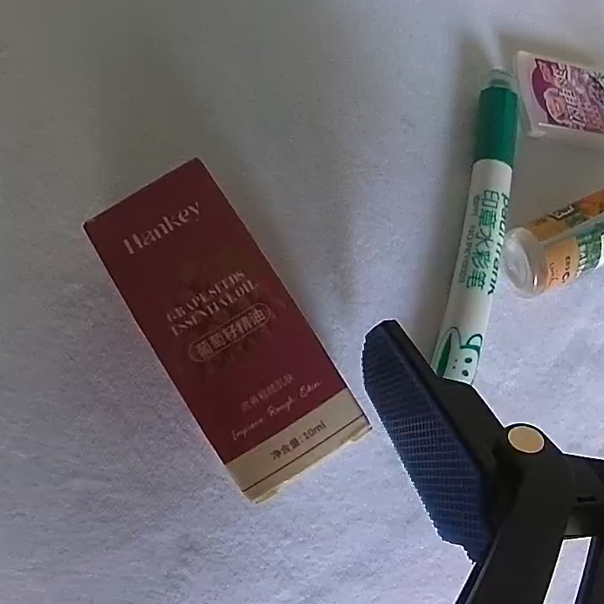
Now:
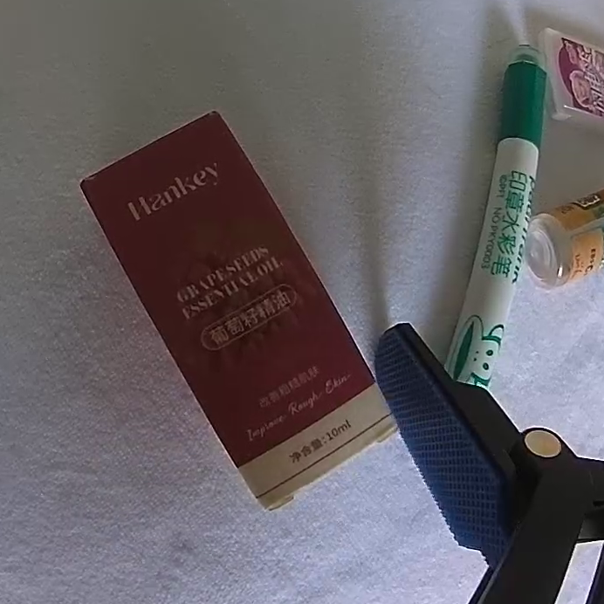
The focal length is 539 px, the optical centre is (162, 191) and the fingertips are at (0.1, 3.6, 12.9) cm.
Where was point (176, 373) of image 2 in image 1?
[173, 387]
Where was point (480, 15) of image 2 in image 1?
[453, 44]
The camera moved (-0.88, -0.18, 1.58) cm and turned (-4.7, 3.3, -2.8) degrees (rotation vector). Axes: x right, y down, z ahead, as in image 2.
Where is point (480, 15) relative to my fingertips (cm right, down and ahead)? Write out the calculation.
Match in image 1: (453, 44)
Lens distortion: too large to triangulate
Depth by eye ~ 13.5 cm
Right of the camera ~ 9.5 cm
Down from the camera ~ -5.3 cm
Offset = (right, down, depth) - fingertips = (9.5, -5.3, 13.5) - (0.1, 3.6, 12.9) = (9.4, -8.9, 0.6) cm
Between the fingers? no
